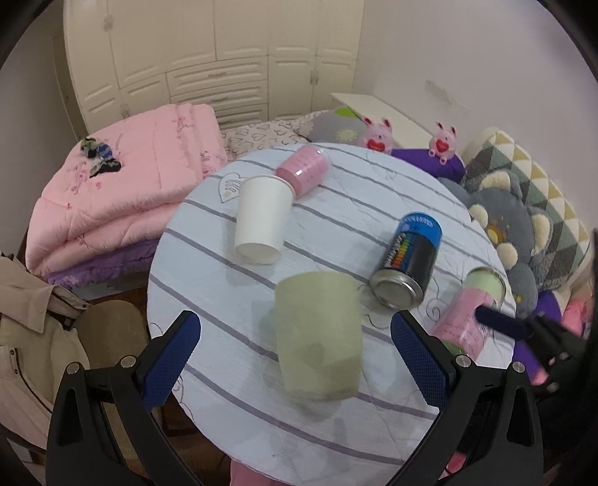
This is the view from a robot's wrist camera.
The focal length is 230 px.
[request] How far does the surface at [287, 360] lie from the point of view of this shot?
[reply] around 6.4in
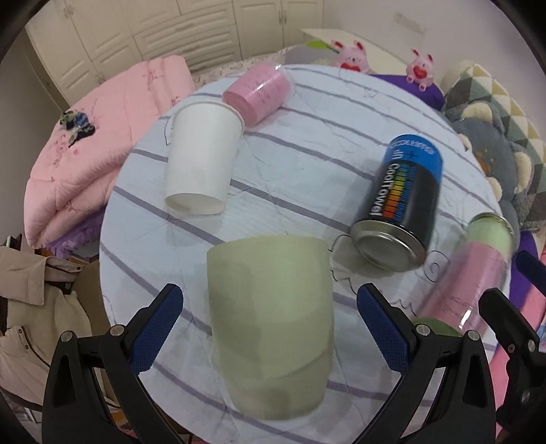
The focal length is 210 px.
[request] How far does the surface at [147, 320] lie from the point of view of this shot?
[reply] around 2.8in
